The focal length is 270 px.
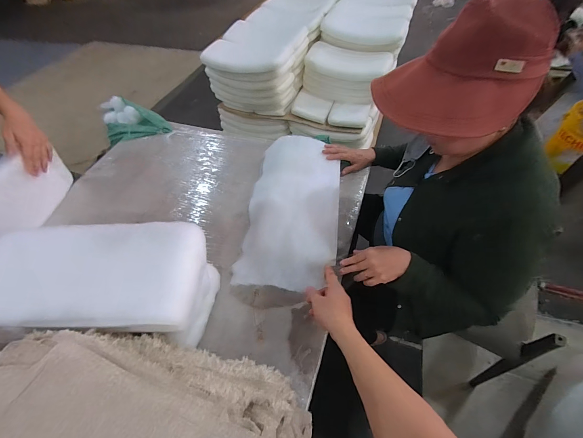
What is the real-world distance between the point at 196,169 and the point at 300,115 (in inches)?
30.28

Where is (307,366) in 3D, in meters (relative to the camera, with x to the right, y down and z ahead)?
(0.035, 0.318, 0.588)

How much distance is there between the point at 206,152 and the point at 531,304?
1253 mm

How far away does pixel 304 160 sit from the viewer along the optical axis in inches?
35.18

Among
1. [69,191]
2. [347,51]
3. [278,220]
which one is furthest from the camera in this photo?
[347,51]

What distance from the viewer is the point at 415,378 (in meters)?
1.209

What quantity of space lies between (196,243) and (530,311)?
1.086 m

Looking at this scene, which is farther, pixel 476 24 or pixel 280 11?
pixel 280 11

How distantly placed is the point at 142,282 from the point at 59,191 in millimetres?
677

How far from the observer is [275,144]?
98.2cm

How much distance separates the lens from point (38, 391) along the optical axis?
367 millimetres

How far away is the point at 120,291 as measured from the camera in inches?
20.61

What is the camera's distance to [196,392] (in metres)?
0.413

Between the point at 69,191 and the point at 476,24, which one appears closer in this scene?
the point at 476,24

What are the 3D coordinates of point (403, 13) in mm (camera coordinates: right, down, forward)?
(599, -1095, 1456)

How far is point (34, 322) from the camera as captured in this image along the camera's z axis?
490mm

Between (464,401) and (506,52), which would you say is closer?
(506,52)

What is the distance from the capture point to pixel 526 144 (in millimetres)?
504

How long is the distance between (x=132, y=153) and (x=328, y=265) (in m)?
0.907

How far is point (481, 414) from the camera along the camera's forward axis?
3.667ft

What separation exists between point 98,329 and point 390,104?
0.675 metres

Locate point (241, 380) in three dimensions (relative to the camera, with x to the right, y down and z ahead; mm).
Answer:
(-85, 274, 462)

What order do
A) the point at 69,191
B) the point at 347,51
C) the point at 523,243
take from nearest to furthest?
the point at 523,243, the point at 69,191, the point at 347,51
